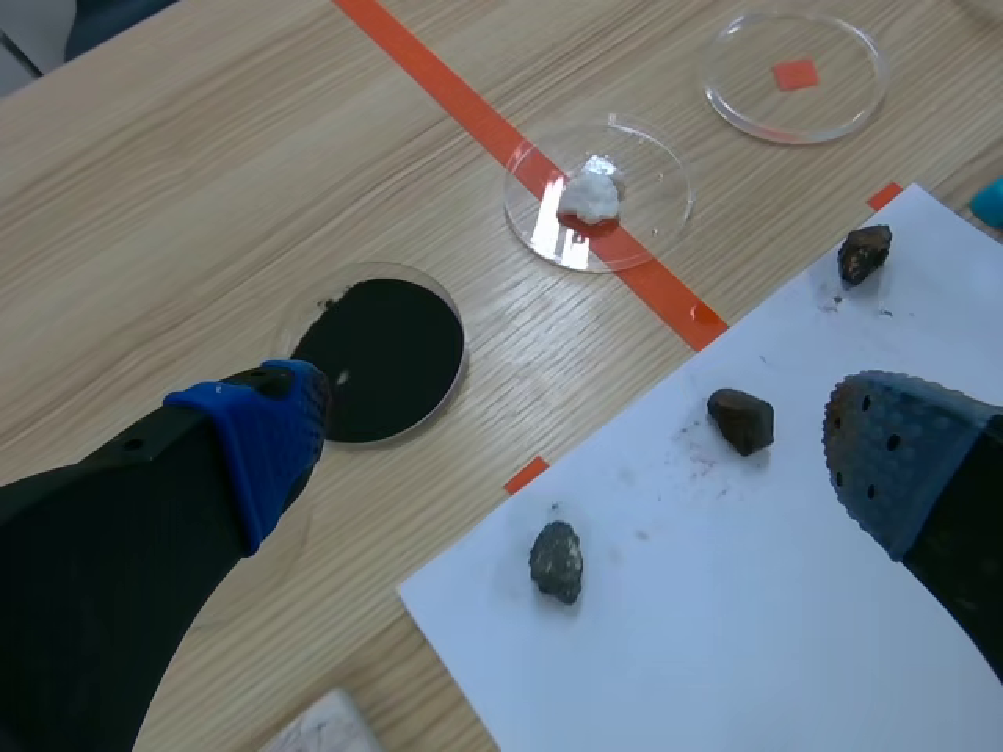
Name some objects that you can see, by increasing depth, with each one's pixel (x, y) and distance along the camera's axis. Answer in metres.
- dark rock: [555, 556], 0.222 m
- white paper sheet: [729, 603], 0.228 m
- dark rock: [746, 422], 0.236 m
- orange tape strip: [532, 470], 0.254 m
- dark rock: [864, 251], 0.260 m
- black powder: [391, 351], 0.279 m
- orange tape strip: [660, 290], 0.282 m
- white rock: [594, 198], 0.287 m
- orange tape strip: [892, 190], 0.292 m
- petri dish: [659, 196], 0.301 m
- orange tape strip: [795, 74], 0.323 m
- petri dish: [781, 74], 0.324 m

